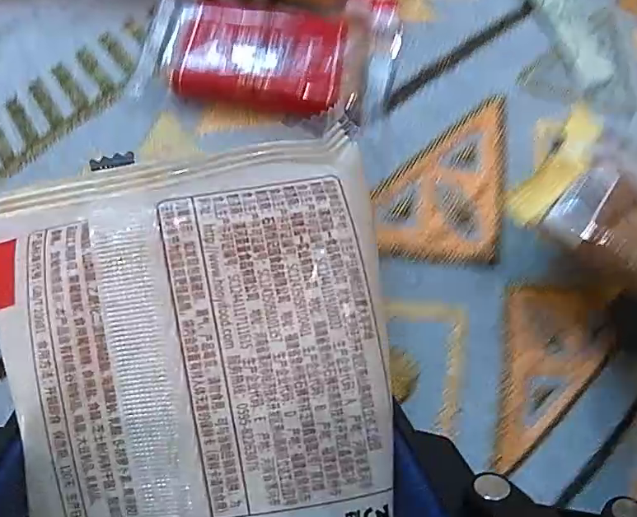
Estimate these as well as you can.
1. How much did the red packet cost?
Can't tell from the photo.
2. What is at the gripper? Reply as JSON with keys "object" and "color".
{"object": "printed food packet", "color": "white"}
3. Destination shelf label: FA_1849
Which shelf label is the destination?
The destination shelf label is FA_1849.
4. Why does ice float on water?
Ice floats because water expands as it freezes, making ice less dense than liquid water.
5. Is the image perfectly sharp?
No, it looks somewhat soft and grainy, and the small print is hard to read.
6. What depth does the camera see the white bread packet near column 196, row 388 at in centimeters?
The white bread packet near column 196, row 388 sits about 9.7 centimeters away.
